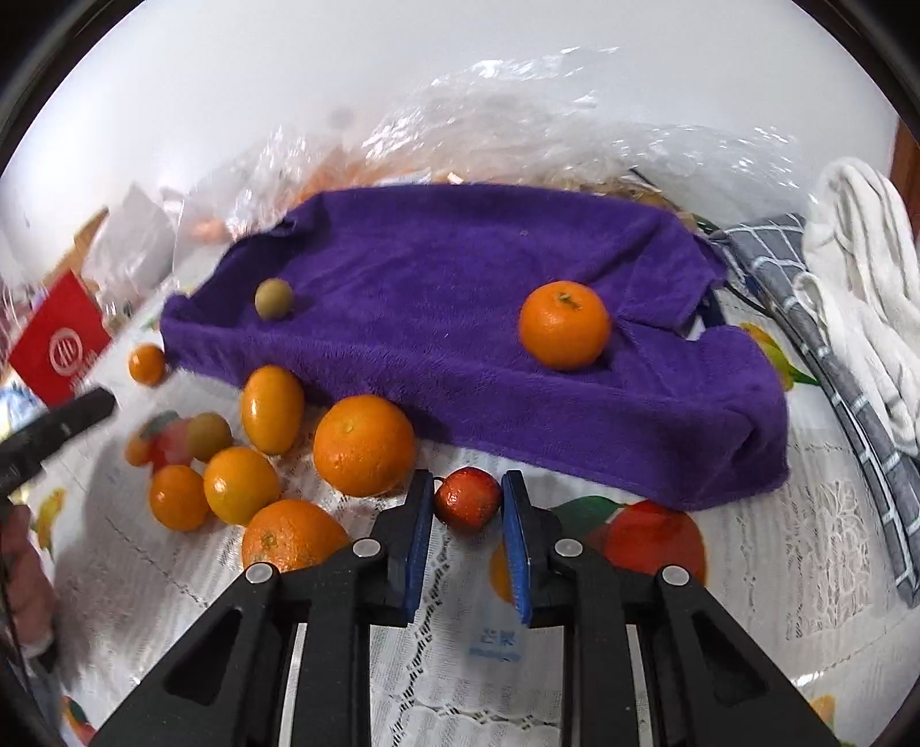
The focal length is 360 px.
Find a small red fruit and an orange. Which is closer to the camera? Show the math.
Small red fruit: at (467, 504), depth ≈ 10.4 cm
Orange: at (564, 325), depth ≈ 14.2 cm
Depths: 10.4 < 14.2
Closer: small red fruit
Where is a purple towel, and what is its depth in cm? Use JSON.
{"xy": [460, 322], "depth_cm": 19.2}
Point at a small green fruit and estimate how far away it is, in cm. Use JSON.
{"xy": [273, 298], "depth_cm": 19.7}
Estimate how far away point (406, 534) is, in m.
0.081
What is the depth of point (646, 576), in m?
0.067
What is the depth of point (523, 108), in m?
0.255
